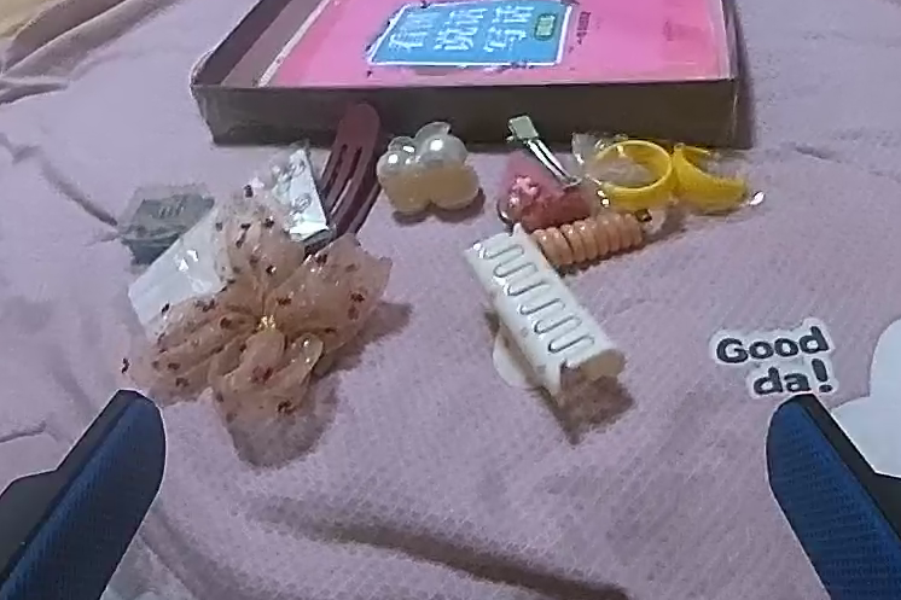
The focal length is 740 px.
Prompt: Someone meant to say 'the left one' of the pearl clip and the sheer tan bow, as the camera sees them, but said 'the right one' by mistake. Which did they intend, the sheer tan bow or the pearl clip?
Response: the sheer tan bow

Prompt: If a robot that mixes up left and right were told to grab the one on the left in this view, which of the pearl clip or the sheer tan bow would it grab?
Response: the pearl clip

